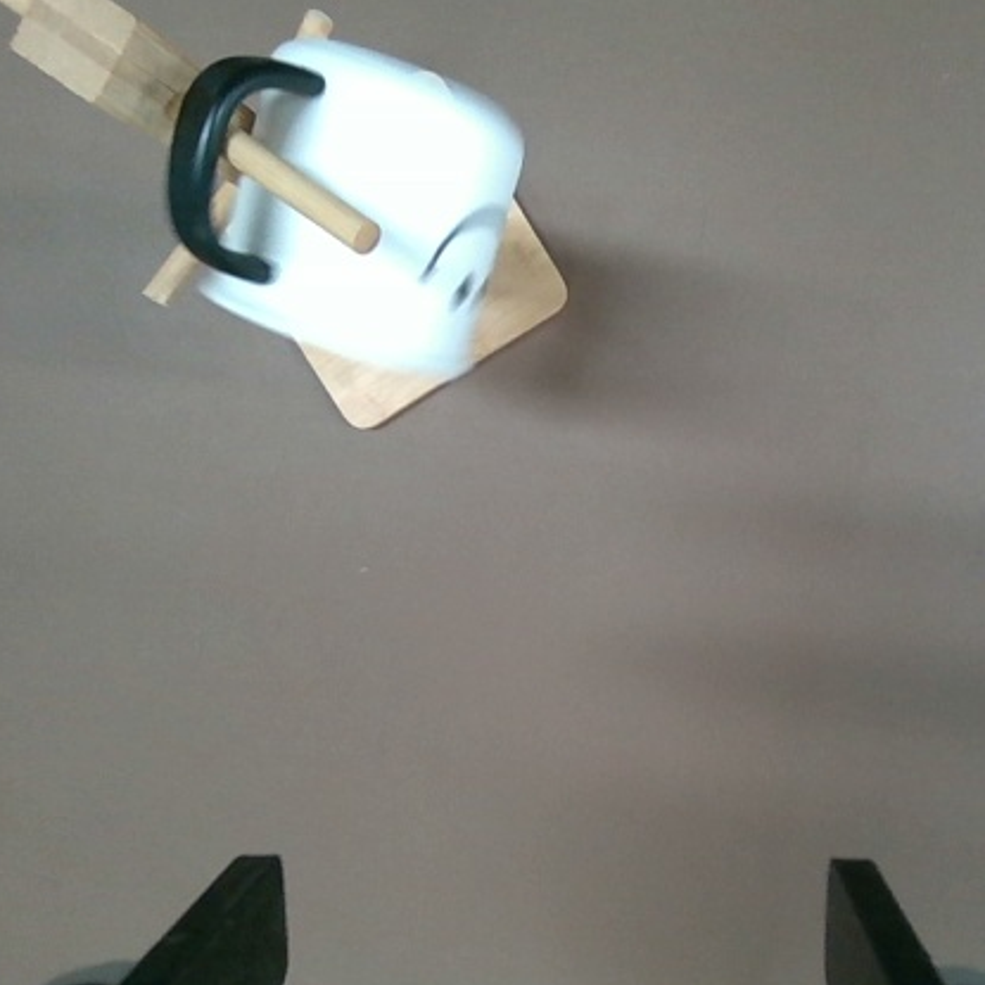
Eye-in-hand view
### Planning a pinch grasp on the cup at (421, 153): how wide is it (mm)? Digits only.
99

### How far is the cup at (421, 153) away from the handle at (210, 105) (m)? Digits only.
0.060

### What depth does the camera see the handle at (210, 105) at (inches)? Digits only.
10.1

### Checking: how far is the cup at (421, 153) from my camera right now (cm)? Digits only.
28.1

